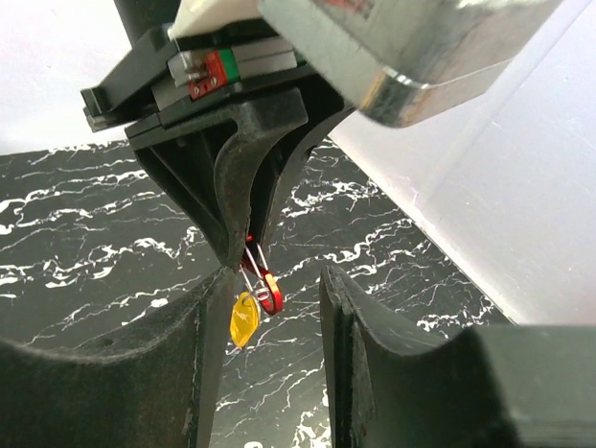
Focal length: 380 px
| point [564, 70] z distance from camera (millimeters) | 552 |
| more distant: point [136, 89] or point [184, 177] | point [184, 177] |
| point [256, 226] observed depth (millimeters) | 181 |
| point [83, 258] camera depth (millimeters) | 512 |
